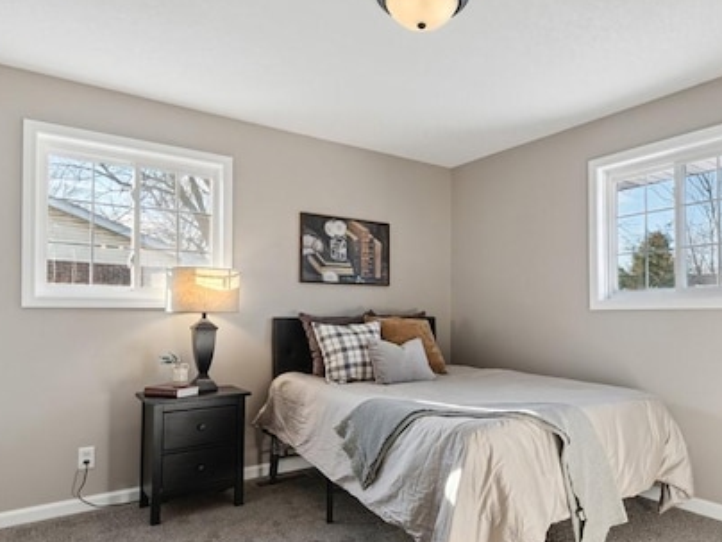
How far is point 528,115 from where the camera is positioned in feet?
11.3

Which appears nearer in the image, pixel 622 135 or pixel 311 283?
pixel 622 135

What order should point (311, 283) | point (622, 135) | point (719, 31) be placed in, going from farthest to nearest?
point (311, 283)
point (622, 135)
point (719, 31)

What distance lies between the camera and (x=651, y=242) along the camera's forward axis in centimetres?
317

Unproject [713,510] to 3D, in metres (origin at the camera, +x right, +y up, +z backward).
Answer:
(1.94, -1.32, -2.59)

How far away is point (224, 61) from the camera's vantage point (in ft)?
9.68

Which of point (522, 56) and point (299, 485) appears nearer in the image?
point (522, 56)

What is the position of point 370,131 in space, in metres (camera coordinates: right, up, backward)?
(0.10, 1.01, -3.93)

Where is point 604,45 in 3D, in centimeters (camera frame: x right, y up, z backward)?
(120, 110, -250)

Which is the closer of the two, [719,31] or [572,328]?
[719,31]

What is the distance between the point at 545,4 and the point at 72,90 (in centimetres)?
265

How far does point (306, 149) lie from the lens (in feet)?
13.4

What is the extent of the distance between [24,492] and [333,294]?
2163 millimetres

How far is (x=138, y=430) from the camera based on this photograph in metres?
3.34

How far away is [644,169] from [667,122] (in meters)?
0.32

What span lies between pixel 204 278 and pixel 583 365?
2.48 metres

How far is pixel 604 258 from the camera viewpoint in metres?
3.37

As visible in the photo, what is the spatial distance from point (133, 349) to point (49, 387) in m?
0.45

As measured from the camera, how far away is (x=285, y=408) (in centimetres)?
335

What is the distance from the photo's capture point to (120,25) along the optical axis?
2.65 metres

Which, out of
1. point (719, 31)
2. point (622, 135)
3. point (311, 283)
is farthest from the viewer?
point (311, 283)

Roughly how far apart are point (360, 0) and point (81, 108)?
190 cm

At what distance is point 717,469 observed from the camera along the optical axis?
8.53 ft
